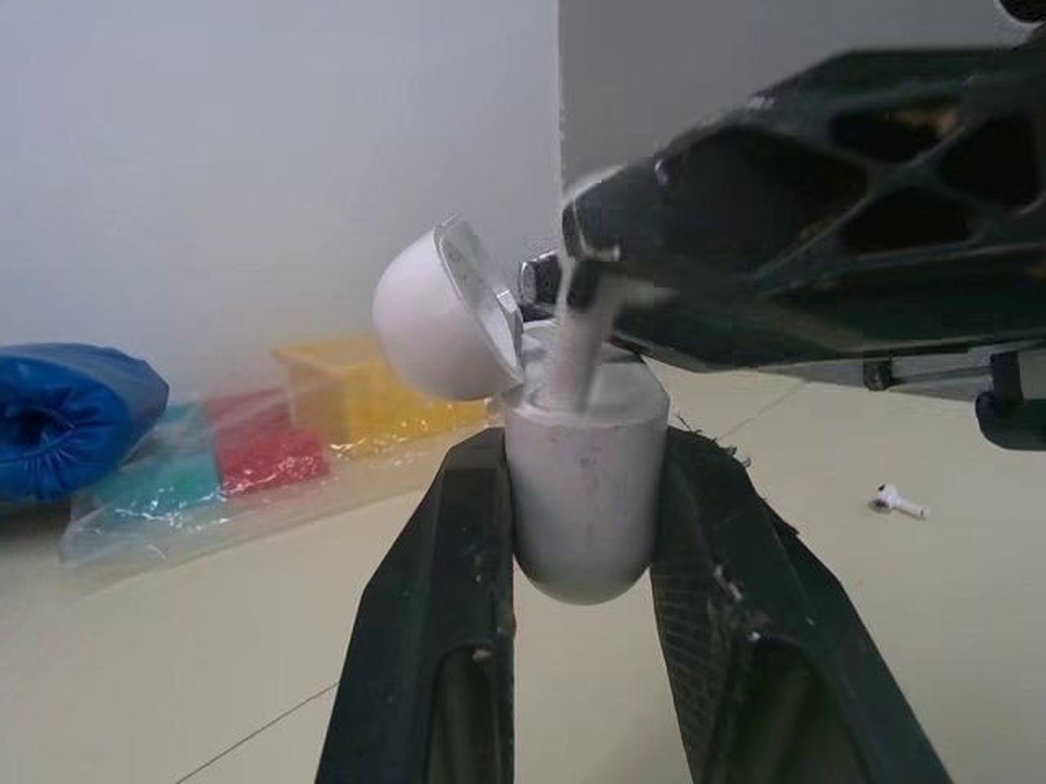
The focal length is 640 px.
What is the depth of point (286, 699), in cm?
25.0
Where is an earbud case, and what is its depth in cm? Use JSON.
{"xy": [584, 490], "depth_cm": 7.5}
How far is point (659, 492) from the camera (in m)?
0.080
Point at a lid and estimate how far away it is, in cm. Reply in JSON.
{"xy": [430, 309], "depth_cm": 7.0}
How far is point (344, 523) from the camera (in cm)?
39.6
